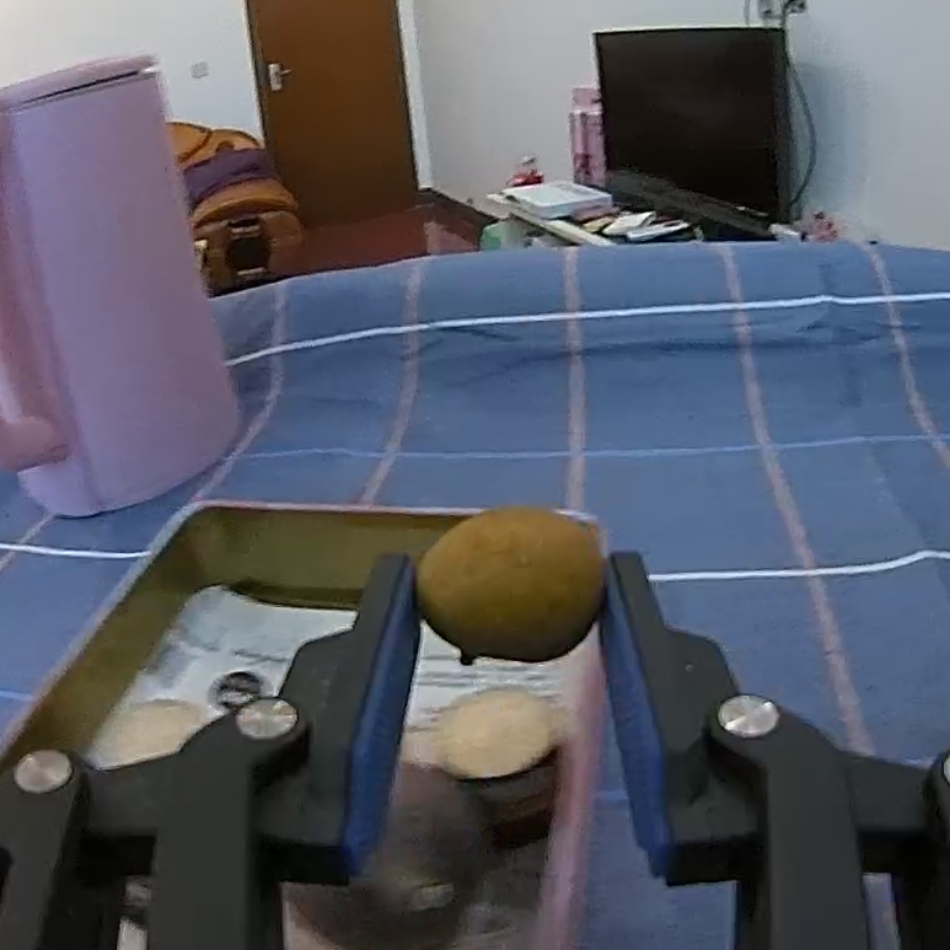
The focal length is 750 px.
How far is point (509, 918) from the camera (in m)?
0.152
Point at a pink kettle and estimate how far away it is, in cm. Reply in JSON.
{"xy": [68, 341], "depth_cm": 30.4}
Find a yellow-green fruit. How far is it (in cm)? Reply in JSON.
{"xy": [511, 585], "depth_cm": 10.7}
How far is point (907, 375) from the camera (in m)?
0.360
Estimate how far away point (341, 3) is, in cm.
382.4
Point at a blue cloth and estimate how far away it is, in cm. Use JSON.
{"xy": [805, 424], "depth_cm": 34.9}
